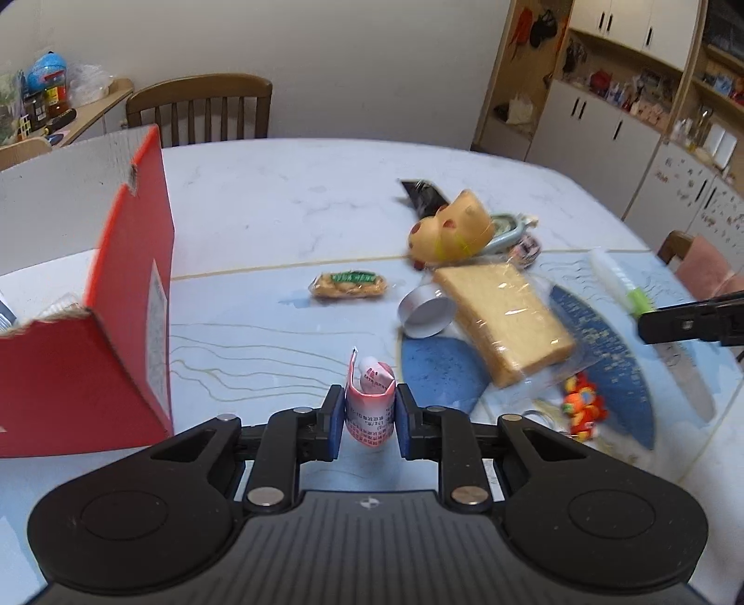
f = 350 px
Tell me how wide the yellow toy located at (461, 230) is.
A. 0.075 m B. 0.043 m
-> B. 0.043 m
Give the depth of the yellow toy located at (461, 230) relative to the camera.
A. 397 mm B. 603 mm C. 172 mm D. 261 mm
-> D. 261 mm
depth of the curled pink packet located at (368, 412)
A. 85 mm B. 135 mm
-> B. 135 mm
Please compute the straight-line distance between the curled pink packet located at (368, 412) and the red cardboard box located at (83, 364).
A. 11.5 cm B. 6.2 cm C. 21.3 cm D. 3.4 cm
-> A. 11.5 cm
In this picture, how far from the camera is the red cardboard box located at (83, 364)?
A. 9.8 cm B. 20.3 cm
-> A. 9.8 cm
